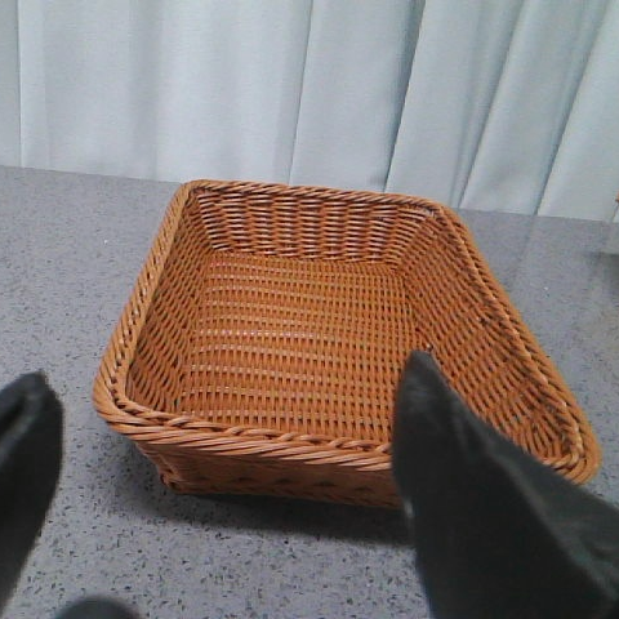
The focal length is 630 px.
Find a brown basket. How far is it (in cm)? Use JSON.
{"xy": [283, 302], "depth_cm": 50.0}
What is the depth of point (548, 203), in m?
0.760
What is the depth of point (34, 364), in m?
0.419
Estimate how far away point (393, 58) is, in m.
0.679
